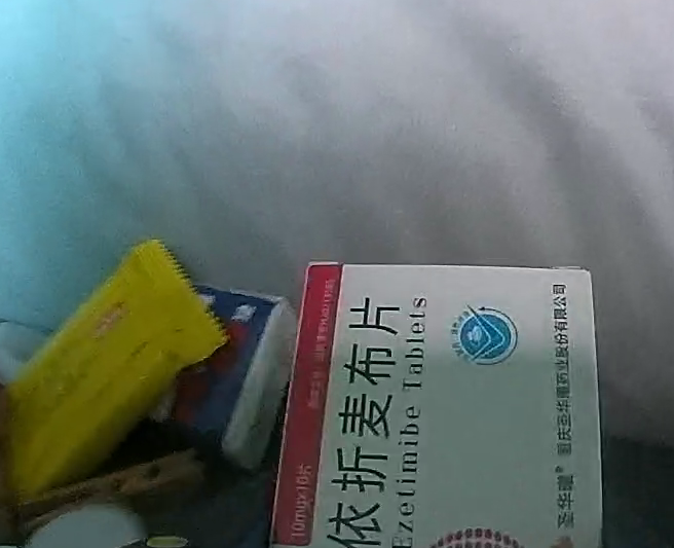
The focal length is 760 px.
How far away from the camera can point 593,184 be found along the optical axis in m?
0.200

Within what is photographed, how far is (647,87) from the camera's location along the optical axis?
19.5cm

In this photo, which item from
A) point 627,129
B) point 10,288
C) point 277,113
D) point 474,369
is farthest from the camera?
point 10,288

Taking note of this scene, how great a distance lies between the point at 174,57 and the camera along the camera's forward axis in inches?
9.54

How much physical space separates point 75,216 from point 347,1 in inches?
4.79

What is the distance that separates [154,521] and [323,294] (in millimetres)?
119

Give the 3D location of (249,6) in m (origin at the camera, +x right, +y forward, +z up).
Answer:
(-0.029, 0.235, 0.085)

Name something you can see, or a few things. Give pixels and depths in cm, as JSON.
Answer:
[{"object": "yellow packet", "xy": [110, 370], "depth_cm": 22.6}, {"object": "duvet", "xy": [531, 103], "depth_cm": 20.5}, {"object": "white tablet box", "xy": [439, 504], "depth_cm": 10.5}]

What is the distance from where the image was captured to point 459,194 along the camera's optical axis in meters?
0.214

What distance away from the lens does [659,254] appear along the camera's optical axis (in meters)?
0.194

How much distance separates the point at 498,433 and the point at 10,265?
0.767 ft

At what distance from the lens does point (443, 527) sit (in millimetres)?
103

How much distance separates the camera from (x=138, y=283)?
0.238m

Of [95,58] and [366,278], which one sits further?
[95,58]

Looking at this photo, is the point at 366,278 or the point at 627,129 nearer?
the point at 366,278

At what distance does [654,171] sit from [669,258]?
0.024 metres

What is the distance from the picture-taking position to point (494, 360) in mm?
114

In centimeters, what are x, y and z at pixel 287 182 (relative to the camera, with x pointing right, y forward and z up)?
(-1.5, 23.4, 2.8)
